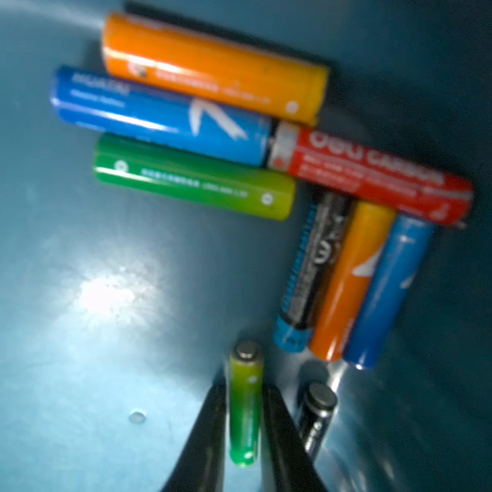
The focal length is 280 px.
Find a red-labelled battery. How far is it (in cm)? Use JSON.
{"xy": [429, 193], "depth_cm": 5.9}
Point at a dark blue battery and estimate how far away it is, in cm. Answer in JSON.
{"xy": [103, 103], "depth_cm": 5.6}
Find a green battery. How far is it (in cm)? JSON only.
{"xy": [245, 361], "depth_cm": 8.1}
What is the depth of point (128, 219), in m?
0.069
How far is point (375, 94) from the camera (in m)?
0.062
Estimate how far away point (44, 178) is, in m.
0.065
